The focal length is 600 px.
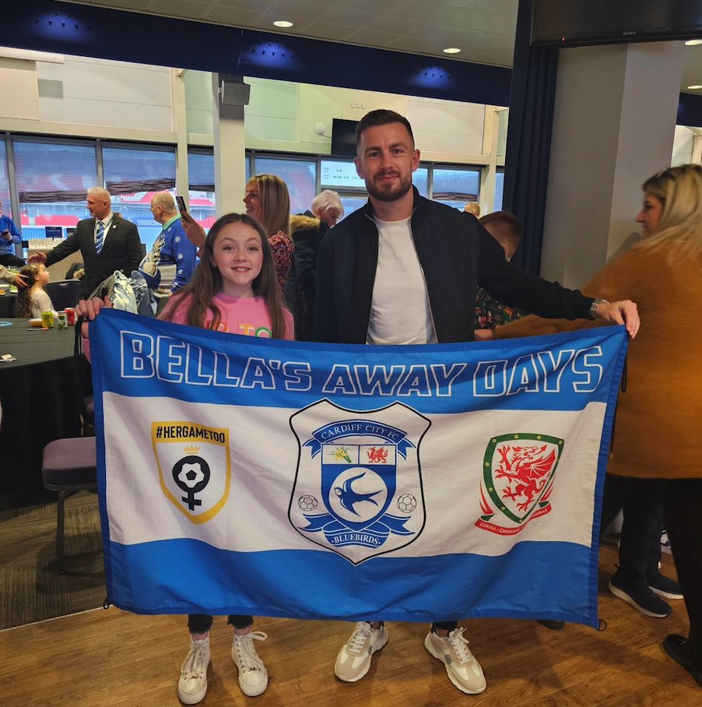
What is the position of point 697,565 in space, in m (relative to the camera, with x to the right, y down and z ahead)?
(1.07, 0.65, 1.84)

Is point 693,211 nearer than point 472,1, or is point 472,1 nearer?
point 693,211

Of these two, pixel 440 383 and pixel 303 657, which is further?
pixel 303 657

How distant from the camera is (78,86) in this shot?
9.09 meters

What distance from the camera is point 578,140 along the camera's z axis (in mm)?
2883

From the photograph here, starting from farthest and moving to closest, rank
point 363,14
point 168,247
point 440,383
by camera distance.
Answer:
point 363,14
point 168,247
point 440,383

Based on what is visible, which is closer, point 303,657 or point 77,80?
point 303,657

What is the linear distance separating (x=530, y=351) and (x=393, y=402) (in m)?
0.39

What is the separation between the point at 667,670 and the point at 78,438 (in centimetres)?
242

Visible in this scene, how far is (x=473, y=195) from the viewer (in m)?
12.4

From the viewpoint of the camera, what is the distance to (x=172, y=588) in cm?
160

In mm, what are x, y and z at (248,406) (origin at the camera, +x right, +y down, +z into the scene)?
(-267, 139, 1565)

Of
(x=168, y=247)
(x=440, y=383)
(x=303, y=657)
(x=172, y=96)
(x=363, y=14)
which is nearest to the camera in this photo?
(x=440, y=383)

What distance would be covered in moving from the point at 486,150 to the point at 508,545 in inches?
450

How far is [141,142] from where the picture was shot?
966 centimetres

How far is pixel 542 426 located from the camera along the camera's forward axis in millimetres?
1632

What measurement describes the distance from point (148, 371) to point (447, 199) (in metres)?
11.4

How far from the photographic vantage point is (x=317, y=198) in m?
4.29

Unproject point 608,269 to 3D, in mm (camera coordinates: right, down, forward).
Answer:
(814, -264, 1892)

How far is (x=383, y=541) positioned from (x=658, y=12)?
248 cm

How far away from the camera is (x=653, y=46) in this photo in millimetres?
2701

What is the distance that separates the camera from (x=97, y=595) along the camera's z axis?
2305mm

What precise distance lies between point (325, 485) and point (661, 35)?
241cm
